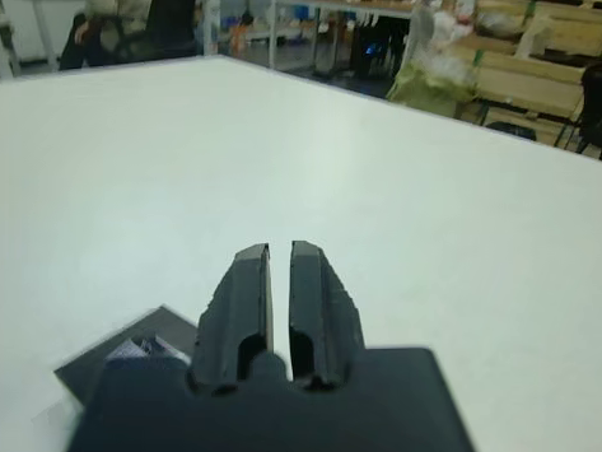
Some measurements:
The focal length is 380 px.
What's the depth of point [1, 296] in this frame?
0.212m.
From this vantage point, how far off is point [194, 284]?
0.238m.
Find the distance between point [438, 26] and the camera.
2.457m.
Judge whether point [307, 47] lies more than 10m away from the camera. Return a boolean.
False
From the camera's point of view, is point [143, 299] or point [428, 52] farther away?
Point [428, 52].
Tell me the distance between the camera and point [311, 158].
0.432m.
